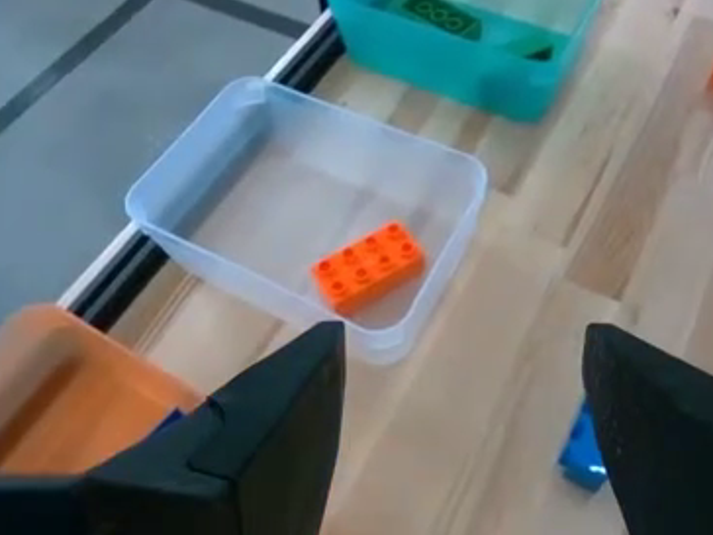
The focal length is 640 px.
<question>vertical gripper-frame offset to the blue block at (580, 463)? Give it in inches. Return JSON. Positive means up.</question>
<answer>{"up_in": -6.1}</answer>
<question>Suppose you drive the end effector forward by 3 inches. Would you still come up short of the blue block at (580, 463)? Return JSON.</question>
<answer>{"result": true}</answer>
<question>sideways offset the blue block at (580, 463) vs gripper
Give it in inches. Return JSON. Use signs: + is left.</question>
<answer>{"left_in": -2.8}</answer>
